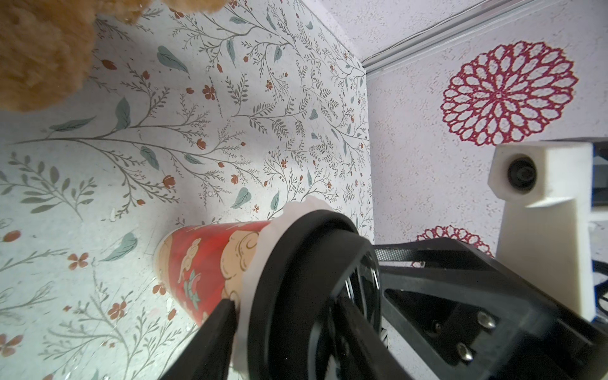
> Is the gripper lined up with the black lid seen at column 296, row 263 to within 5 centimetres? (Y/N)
Y.
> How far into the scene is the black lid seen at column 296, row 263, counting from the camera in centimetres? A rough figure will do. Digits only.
9
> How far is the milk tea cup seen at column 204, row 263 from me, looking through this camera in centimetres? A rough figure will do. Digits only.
12
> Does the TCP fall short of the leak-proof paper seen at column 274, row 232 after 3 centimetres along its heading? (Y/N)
N.
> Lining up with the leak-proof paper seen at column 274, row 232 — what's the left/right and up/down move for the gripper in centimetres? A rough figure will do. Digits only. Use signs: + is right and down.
(-1, -3)
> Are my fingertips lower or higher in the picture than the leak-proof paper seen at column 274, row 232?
Lower.
